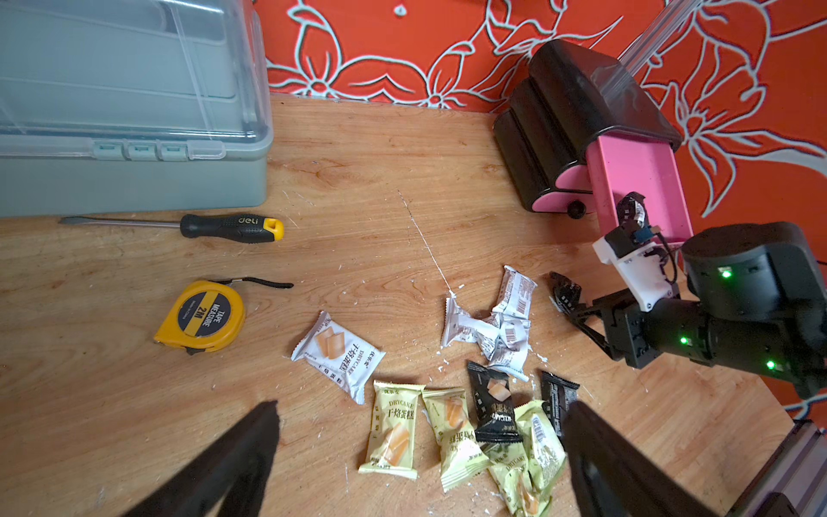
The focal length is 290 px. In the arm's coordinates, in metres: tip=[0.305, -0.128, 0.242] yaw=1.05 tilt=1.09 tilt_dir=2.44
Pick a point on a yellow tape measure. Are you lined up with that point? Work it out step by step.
Yellow tape measure: at (201, 316)
Going straight down, the gripper lands at: (338, 441)
Gap right in the image ≈ -0.140 m
Gap up in the image ≈ 0.091 m
Image right, in the arm's axes = (cos(yaw), sin(yaw)) = (cos(1.05), sin(1.05)) = (0.498, 0.867)
Image up, in the arm's axes = (-sin(yaw), cos(yaw)) = (-0.867, 0.498)
Move = gap right × image right + gap up × image up = -0.140 × (0.498, 0.867) + 0.091 × (-0.867, 0.498) = (-0.149, -0.076) m
New position = tip + move = (0.305, -0.128) + (-0.149, -0.076) = (0.156, -0.204) m
Length of the move = √((-0.149)² + (-0.076)²) = 0.167 m
Lined up (within 0.02 m)? 0.167 ≥ 0.02, so no
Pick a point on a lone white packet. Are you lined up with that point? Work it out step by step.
Lone white packet: at (338, 353)
Going straight down, the gripper lands at: (338, 441)
Gap right in the image ≈ -0.012 m
Gap up in the image ≈ 0.071 m
Image right, in the arm's axes = (cos(yaw), sin(yaw)) = (cos(1.05), sin(1.05)) = (0.498, 0.867)
Image up, in the arm's axes = (-sin(yaw), cos(yaw)) = (-0.867, 0.498)
Move = gap right × image right + gap up × image up = -0.012 × (0.498, 0.867) + 0.071 × (-0.867, 0.498) = (-0.068, 0.025) m
New position = tip + move = (0.305, -0.128) + (-0.068, 0.025) = (0.237, -0.103) m
Length of the move = √((-0.068)² + 0.025²) = 0.072 m
Lined up (within 0.02 m)? 0.072 ≥ 0.02, so no
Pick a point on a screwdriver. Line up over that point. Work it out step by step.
Screwdriver: at (223, 226)
Going straight down, the gripper lands at: (338, 441)
Gap right in the image ≈ -0.151 m
Gap up in the image ≈ 0.183 m
Image right, in the arm's axes = (cos(yaw), sin(yaw)) = (cos(1.05), sin(1.05)) = (0.498, 0.867)
Image up, in the arm's axes = (-sin(yaw), cos(yaw)) = (-0.867, 0.498)
Move = gap right × image right + gap up × image up = -0.151 × (0.498, 0.867) + 0.183 × (-0.867, 0.498) = (-0.234, -0.040) m
New position = tip + move = (0.305, -0.128) + (-0.234, -0.040) = (0.071, -0.168) m
Length of the move = √((-0.234)² + (-0.040)²) = 0.237 m
Lined up before moving (within 0.02 m)? 0.237 ≥ 0.02, so no
